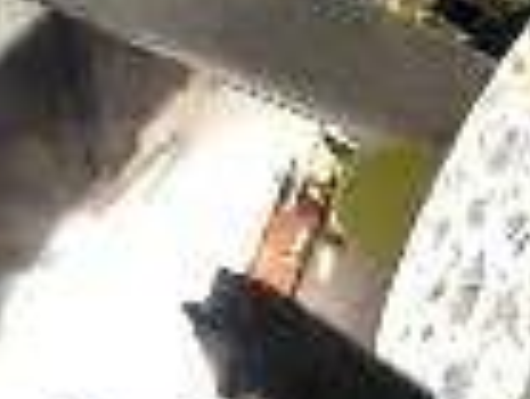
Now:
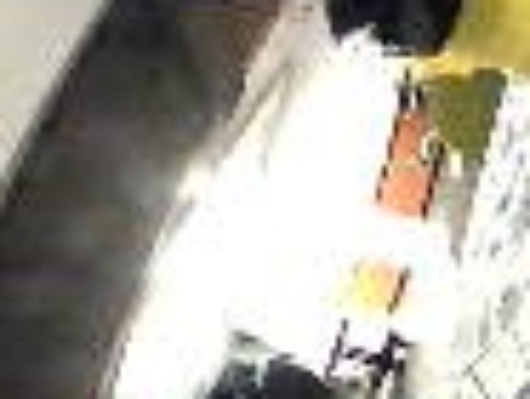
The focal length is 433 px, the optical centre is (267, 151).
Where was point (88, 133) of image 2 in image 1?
out of view
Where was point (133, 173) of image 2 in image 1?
[11, 211]
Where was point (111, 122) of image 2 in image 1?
[4, 149]
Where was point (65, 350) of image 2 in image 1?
out of view
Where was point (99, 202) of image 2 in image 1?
out of view
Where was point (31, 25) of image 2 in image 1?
out of view
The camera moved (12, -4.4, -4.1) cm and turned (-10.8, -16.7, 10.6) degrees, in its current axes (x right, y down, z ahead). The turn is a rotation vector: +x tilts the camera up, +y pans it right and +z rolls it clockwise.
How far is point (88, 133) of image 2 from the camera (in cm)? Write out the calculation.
In image 1: out of view, so can't triangulate
Estimated depth ≈ 217.6 cm
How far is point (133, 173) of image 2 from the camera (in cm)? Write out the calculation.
In image 1: (11, 211)
Lens distortion: too large to triangulate
Estimated depth ≈ 267.7 cm
